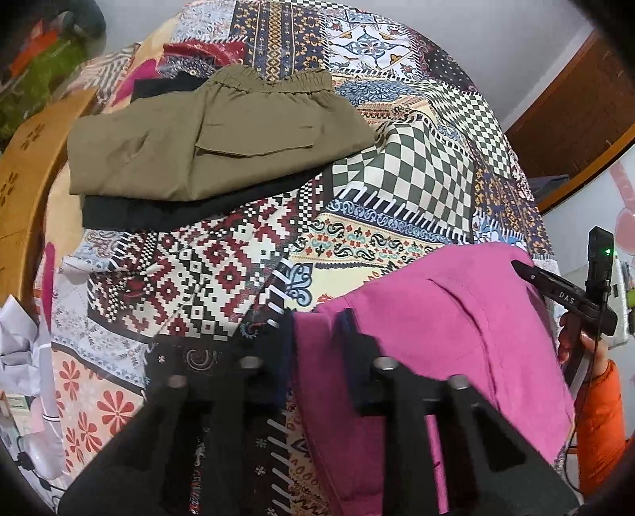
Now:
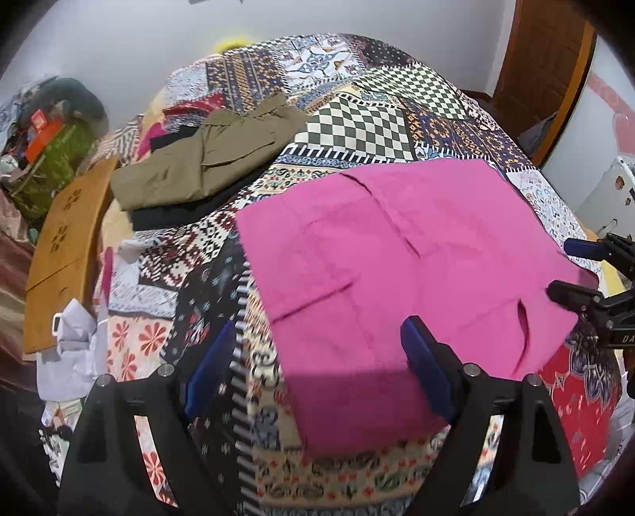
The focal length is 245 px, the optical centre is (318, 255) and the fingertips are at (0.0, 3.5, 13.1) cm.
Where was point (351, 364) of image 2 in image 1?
out of view
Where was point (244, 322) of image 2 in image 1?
[289, 493]
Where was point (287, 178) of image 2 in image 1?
[340, 238]
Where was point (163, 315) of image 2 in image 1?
[126, 378]
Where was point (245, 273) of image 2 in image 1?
[281, 420]
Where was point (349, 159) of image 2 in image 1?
[416, 223]
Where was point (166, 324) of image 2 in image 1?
[133, 398]
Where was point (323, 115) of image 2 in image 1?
[405, 146]
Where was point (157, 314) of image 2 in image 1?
[117, 374]
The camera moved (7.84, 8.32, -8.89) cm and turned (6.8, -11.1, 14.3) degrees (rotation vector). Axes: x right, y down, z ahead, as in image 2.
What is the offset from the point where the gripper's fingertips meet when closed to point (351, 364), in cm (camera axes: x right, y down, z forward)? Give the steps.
In image 1: out of view, so can't triangulate
Depth by eye ≈ 11.0 cm
Right of the camera ≈ 1.6 cm
Down from the camera ≈ 5.3 cm
From the fingertips = (right, down, depth) − fingertips = (1.6, 5.3, 11.0) − (0.0, 3.5, 13.1) = (1.6, 1.8, -2.1) cm
Between the fingers? maybe
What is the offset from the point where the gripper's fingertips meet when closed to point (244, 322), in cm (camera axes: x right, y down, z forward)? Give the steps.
In image 1: (289, 493)
Lens distortion: too large to triangulate
Depth by eye ≈ 15.1 cm
Right of the camera ≈ -4.9 cm
Down from the camera ≈ 4.4 cm
From the fingertips = (right, down, depth) − fingertips = (-4.9, 4.4, 15.1) − (0.0, 3.5, 13.1) = (-4.9, 0.9, 2.0) cm
Between the fingers? no
